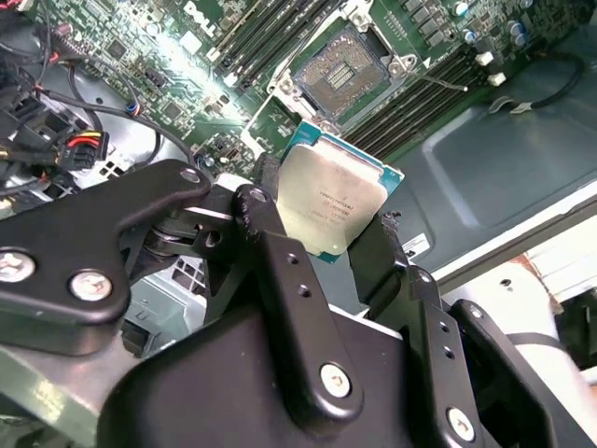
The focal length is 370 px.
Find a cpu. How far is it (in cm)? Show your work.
Pixel: (336, 200)
Edges: (279, 170), (370, 220)
Size in the image = √((370 - 279)² + (220 - 170)²) = 104 px
True size ≈ 4.1 cm
Distance = focal length · true size / size in the image = 370 · 4.1 / 104 = 14.6 cm
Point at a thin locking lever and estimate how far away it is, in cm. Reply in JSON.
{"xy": [443, 84], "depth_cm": 28.9}
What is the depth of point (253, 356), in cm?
6.7
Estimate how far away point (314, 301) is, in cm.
7.7
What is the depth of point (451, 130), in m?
0.308
